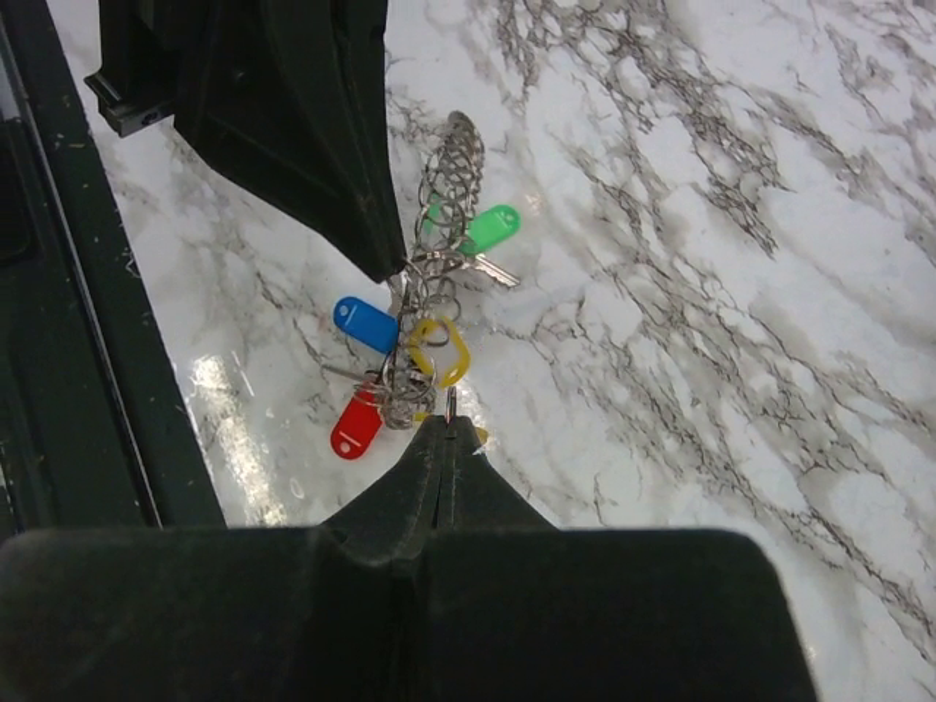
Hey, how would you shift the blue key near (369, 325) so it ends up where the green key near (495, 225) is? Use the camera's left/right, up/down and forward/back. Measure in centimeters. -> 7.3 centimeters to the right, 6.5 centimeters up, 3.6 centimeters forward
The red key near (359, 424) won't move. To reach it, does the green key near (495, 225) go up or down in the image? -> down
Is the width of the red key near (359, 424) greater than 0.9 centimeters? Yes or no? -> yes
